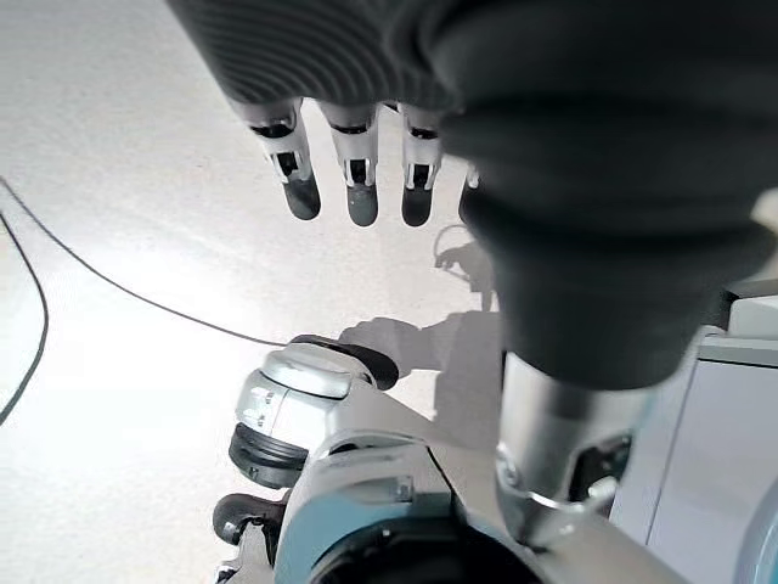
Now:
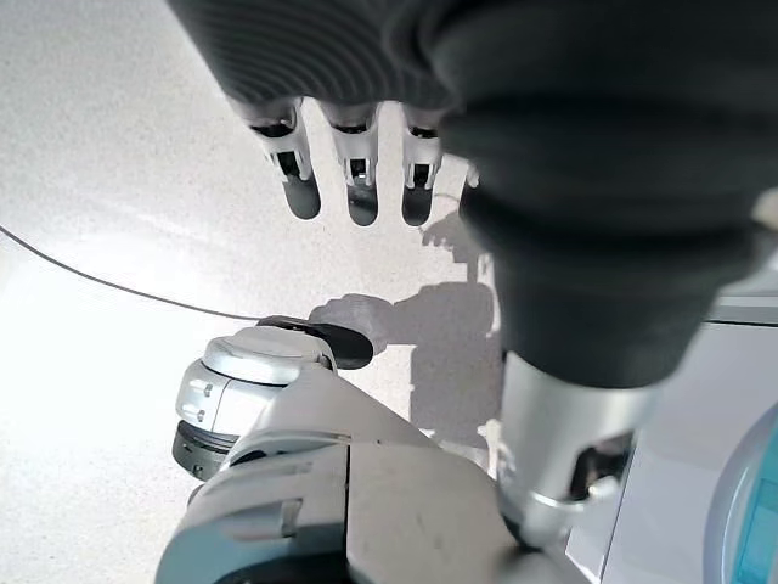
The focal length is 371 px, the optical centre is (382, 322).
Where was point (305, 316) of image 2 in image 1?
[336, 336]
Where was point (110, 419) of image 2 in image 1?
[147, 424]
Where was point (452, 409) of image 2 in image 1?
[473, 438]
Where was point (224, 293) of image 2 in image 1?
[261, 311]
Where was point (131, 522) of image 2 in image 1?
[157, 527]
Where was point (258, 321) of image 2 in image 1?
[291, 339]
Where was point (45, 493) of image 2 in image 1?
[80, 492]
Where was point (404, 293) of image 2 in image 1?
[430, 319]
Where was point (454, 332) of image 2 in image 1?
[477, 361]
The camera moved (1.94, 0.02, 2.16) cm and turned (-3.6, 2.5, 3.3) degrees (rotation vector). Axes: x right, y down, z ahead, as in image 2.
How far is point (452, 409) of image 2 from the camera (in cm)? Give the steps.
Match in image 1: (473, 438)
Lens distortion: small
Without the rotation = (473, 438) rotated by (3.6, -2.5, -3.3) degrees = (460, 407)
Shift in x = 460 - 452 = 8 px, too small to triangulate
Depth ~ 70.6 cm
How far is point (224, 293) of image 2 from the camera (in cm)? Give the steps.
Match in image 1: (261, 311)
Lens distortion: small
Without the rotation = (261, 311) rotated by (3.6, -2.5, -3.3) degrees = (241, 295)
Shift in x = 241 - 224 = 17 px
Pixels from centre = 241 - 382 = -141 px
Depth = (focal length * move right - pixels from centre * move ahead) / shift = (371 * 1.94 - (-141) * 2.16) / 17 = (719.74 - (-304.56)) / 17 = 1024.3 / 17 = 60.3 cm
